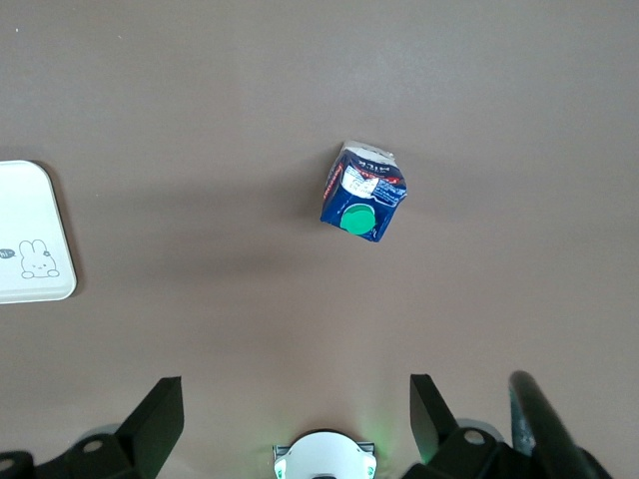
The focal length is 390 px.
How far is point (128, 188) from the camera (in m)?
0.573
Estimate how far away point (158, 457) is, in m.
0.125
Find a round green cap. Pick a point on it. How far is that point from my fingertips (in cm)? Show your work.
Where the fingertips would meet: at (296, 381), depth: about 16.4 cm
Round green cap: at (357, 219), depth: about 38.0 cm
Forward = object depth - fingertip depth = 38.0 - 16.4 = 21.6 cm
Right of the fingertips: about 4.6 cm
Down from the fingertips: about -8.1 cm
Total distance = sqrt(forward^2 + right^2 + down^2) = sqrt(21.6^2 + 4.6^2 + (-8.1)^2) = 23.5 cm
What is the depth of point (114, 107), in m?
0.540
